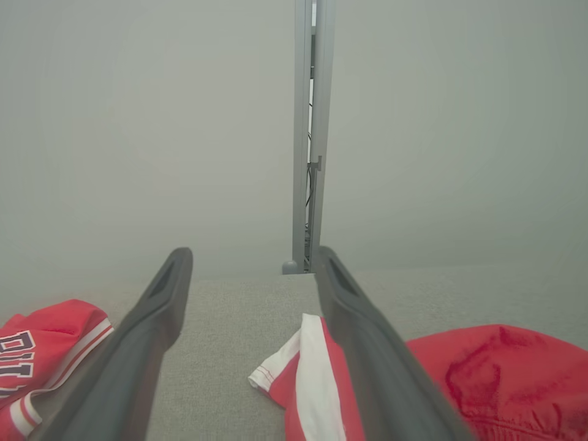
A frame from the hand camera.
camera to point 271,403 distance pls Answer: roughly 257 millimeters
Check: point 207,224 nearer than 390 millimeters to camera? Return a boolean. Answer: false
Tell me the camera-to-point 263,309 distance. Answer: roughly 389 millimeters
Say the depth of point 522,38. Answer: roughly 662 millimeters
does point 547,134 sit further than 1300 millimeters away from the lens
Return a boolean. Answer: false
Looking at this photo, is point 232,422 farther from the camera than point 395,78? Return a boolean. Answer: false
